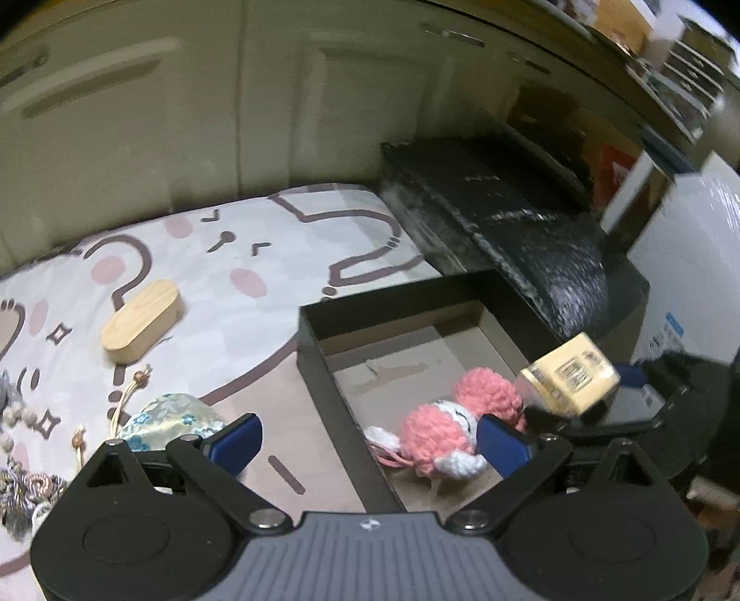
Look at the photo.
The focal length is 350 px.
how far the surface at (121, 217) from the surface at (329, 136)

0.288 metres.

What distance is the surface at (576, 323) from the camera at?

0.284 metres.

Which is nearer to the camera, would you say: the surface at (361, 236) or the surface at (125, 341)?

The surface at (125, 341).

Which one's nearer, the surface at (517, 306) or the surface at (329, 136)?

The surface at (517, 306).

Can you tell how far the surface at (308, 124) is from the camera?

0.365 metres.

